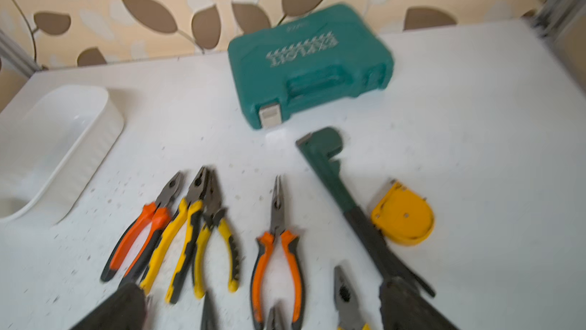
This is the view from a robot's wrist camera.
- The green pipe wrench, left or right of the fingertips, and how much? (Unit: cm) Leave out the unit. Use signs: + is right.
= 9.0
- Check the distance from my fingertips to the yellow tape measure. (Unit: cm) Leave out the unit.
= 24.2
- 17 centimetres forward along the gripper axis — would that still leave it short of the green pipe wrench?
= yes
